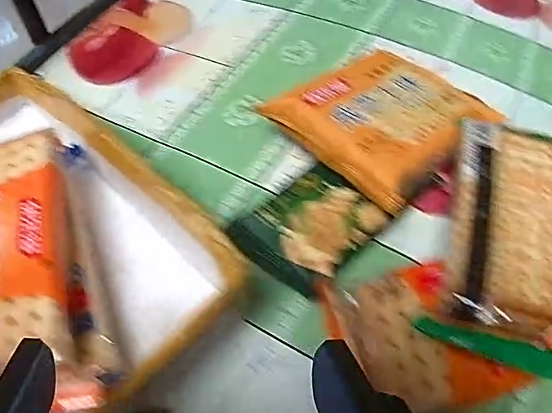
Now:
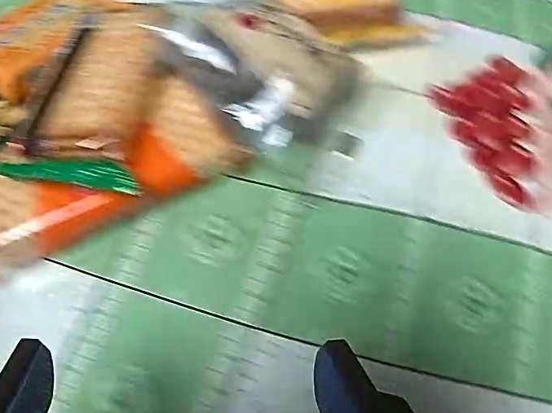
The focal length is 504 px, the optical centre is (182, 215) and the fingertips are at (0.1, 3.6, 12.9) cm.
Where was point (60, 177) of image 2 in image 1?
[496, 353]
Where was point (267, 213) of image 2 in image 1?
out of view
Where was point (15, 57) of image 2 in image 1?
[384, 146]
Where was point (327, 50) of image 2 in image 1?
out of view
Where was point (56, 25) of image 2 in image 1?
[418, 112]
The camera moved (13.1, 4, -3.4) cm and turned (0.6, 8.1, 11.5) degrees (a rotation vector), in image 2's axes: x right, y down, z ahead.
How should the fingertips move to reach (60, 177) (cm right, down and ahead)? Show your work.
Match in image 1: (496, 353)
Lens distortion: too large to triangulate
Estimated depth ≈ 18.0 cm
Right of the camera = (x - centre x) * depth / focal length = (60 - 182) * 18.0 / 504 = -4.4 cm
Down from the camera = (y - centre y) * depth / focal length = (177 - 215) * 18.0 / 504 = -1.4 cm
From the fingertips = (right, down, depth) - fingertips = (-4.4, -1.4, 18.0) - (0.1, 3.6, 12.9) = (-4.5, -5.0, 5.1) cm
Would the fingertips close on that exact spot? no
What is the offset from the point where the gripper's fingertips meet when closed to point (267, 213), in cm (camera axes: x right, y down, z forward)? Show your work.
Match in image 1: out of view, so can't triangulate
Estimated depth ≈ 18.8 cm
Right of the camera = (x - centre x) * depth / focal length = (267 - 182) * 18.8 / 504 = 3.2 cm
Down from the camera = (y - centre y) * depth / focal length = (213 - 215) * 18.8 / 504 = -0.1 cm
From the fingertips = (right, down, depth) - fingertips = (3.2, -0.1, 18.8) - (0.1, 3.6, 12.9) = (3.1, -3.7, 5.9) cm
Would the fingertips close on that exact spot? no
